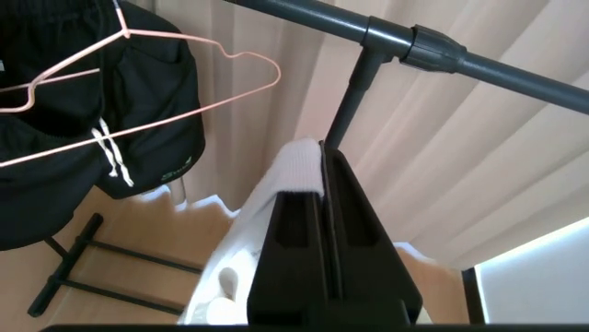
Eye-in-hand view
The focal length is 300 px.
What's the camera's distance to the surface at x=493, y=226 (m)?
1.097
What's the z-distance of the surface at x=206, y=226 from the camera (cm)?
132.6
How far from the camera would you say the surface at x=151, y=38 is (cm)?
45.0
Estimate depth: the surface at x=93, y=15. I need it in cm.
41.2
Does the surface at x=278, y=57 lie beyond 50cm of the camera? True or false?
True
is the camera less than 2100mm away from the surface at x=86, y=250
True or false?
True
